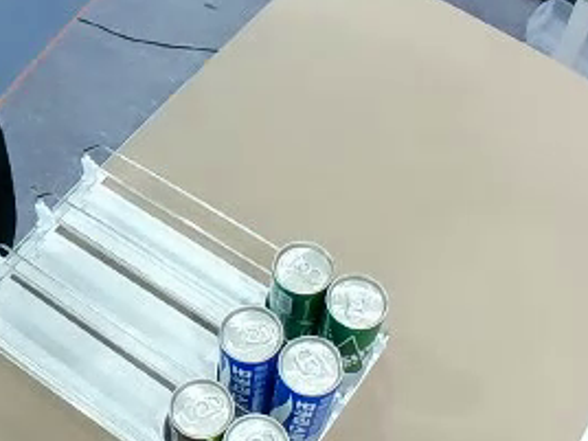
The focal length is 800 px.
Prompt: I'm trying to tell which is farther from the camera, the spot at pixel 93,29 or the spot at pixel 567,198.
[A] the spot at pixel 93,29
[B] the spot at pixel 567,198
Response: A

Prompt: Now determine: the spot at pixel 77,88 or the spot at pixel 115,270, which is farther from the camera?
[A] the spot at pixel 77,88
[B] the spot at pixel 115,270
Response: A

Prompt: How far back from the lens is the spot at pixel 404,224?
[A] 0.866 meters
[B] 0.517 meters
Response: A

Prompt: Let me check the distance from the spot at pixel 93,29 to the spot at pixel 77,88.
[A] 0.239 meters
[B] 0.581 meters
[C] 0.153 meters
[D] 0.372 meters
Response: A

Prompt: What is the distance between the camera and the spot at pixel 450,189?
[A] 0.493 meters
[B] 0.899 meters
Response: B

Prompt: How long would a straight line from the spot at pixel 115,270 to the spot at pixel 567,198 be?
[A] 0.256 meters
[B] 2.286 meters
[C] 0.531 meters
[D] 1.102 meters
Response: C

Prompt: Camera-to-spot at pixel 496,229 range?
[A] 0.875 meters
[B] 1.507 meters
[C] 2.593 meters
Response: A

